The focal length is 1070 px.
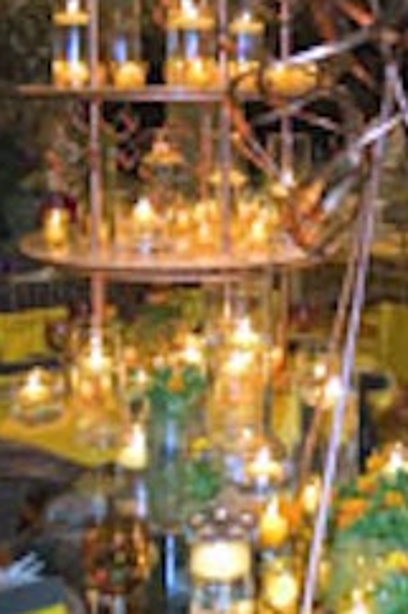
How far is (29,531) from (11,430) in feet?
1.85

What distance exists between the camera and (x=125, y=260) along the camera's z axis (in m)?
2.50

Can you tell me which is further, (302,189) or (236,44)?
(236,44)

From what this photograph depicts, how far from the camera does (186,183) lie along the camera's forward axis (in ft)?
10.6

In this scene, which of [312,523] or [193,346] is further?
[193,346]

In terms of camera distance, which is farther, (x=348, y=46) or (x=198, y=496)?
(x=198, y=496)

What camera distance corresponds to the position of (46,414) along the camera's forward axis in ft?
9.61

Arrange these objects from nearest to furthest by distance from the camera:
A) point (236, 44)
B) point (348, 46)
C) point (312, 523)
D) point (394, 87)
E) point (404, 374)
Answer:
1. point (348, 46)
2. point (394, 87)
3. point (312, 523)
4. point (236, 44)
5. point (404, 374)

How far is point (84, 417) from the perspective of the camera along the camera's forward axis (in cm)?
278

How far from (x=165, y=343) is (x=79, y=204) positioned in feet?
1.62

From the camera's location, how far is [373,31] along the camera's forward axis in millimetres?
1424

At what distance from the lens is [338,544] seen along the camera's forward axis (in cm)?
177

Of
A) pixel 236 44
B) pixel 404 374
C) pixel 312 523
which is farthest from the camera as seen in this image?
pixel 404 374

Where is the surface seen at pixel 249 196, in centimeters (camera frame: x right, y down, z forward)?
(15, -36, 342)

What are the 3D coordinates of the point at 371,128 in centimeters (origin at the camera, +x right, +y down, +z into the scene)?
(26, -28, 163)

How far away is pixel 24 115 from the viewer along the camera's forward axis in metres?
6.90

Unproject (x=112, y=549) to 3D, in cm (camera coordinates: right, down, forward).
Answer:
(-15, 41, 191)

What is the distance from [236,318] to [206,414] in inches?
33.0

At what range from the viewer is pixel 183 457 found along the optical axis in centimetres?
222

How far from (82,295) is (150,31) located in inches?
54.4

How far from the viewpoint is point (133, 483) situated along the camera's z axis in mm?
2289

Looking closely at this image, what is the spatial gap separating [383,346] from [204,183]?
1224 mm

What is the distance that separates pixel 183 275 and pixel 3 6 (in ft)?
14.8
